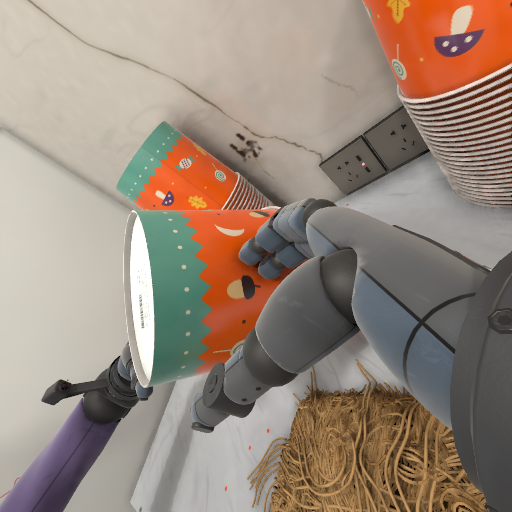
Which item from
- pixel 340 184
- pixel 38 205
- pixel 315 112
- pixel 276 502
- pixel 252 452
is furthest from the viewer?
pixel 38 205

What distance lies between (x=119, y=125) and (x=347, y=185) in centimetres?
47.4

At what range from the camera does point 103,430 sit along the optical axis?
347 mm

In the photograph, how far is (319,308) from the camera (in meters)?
0.070

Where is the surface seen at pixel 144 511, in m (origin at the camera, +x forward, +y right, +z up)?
(0.440, -0.202, -0.464)

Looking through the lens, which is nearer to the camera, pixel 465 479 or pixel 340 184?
pixel 465 479

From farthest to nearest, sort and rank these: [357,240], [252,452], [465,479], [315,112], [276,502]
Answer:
[315,112] → [252,452] → [276,502] → [465,479] → [357,240]

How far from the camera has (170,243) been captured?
16.8 centimetres

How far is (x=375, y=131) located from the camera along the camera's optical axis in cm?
38.5

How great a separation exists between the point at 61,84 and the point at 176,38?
0.264 metres

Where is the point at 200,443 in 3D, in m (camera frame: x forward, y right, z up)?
(0.427, -0.098, -0.330)

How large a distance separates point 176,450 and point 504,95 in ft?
2.181

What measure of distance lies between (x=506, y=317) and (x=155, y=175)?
15.72 inches

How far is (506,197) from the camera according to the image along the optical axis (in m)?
0.256

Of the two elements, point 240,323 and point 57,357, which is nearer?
point 240,323

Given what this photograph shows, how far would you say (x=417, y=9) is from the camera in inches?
6.86

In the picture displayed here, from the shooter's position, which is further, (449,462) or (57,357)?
(57,357)

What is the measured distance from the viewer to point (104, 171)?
60.7cm

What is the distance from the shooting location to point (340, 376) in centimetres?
30.3

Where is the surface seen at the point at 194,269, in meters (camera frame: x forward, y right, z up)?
(0.167, -0.042, -0.009)

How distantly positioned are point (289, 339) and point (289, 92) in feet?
1.358

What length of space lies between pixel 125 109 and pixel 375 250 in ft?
1.838

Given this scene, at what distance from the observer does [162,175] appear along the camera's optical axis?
366 mm
